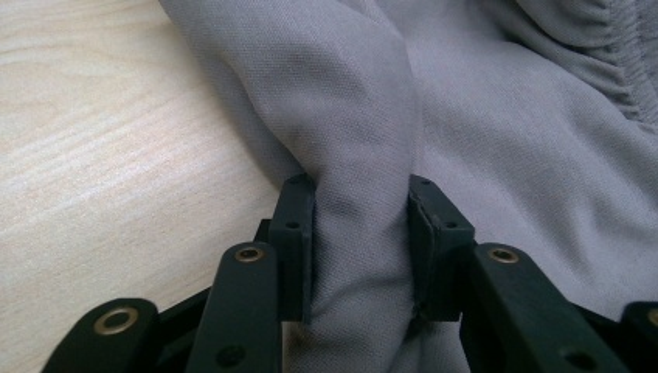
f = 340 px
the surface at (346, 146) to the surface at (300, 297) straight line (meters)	0.038
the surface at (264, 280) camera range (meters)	0.062
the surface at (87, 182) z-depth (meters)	0.106
